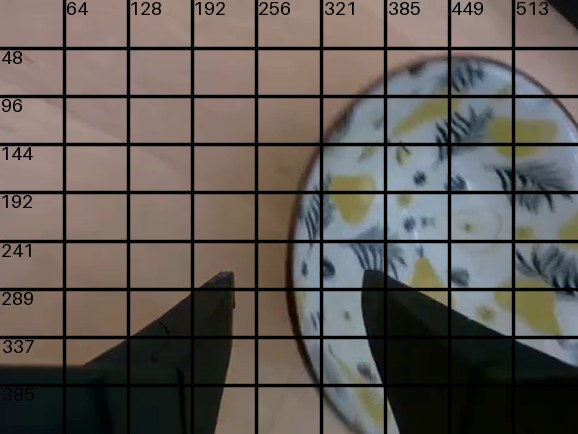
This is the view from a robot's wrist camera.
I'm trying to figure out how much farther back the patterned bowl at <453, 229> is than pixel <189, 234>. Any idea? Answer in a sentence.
Along the viewing axis, the patterned bowl at <453, 229> lies beyond pixel <189, 234> by 4.2 cm.
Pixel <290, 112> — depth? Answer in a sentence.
The distance from the camera to pixel <290, 112> comes out to 16.3 cm.
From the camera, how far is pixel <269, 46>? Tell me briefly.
Pixel <269, 46> appears at a camera distance of 15.8 cm.
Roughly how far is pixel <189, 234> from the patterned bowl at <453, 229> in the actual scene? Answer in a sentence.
In the real scene, pixel <189, 234> and the patterned bowl at <453, 229> are separated by 12.2 cm, point to point.
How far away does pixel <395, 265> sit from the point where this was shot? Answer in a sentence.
In this image, the depth of pixel <395, 265> is roughly 18.4 cm.
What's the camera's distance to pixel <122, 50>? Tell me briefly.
The distance from the camera to pixel <122, 50> is 13.5 cm.
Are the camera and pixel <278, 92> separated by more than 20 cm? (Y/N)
N.
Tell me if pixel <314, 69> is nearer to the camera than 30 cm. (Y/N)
Y.
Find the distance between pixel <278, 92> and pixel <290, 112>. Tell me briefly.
The distance of pixel <278, 92> from pixel <290, 112> is about 1.0 cm.
